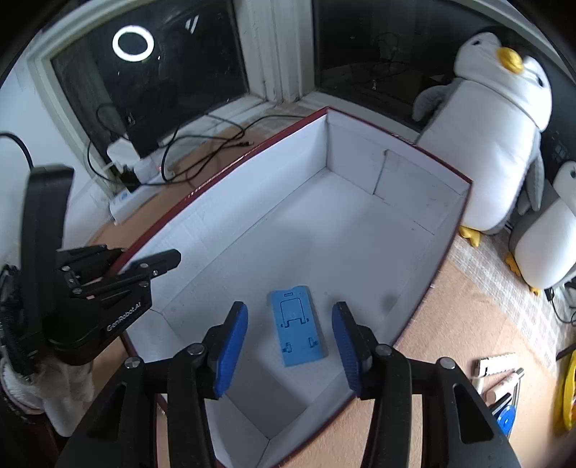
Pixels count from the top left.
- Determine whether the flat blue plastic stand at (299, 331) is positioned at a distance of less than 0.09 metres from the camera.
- No
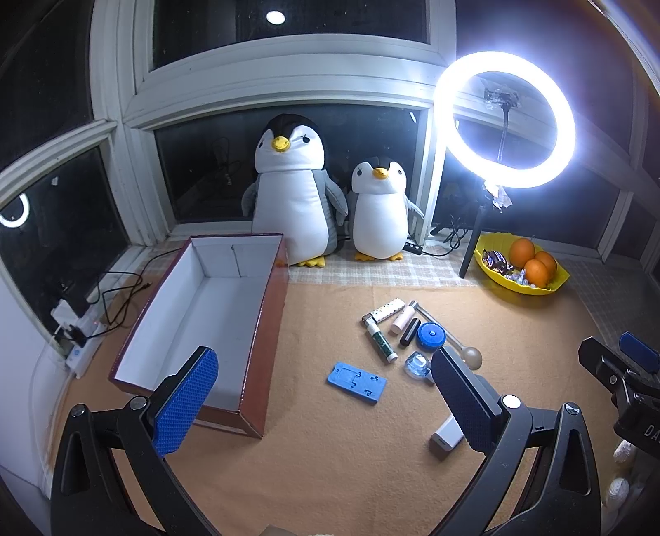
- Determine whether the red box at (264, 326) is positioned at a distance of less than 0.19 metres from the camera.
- No
